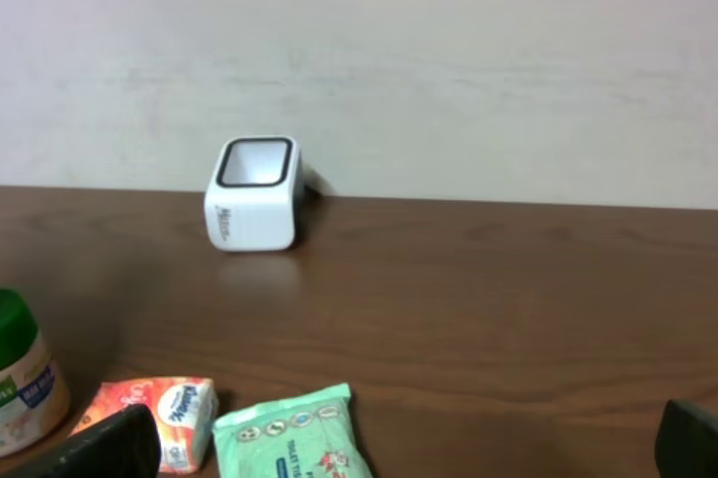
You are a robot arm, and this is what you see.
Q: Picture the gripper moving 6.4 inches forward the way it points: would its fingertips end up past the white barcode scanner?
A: nope
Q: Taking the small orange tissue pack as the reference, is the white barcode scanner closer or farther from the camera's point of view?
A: farther
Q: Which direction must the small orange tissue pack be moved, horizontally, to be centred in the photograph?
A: right
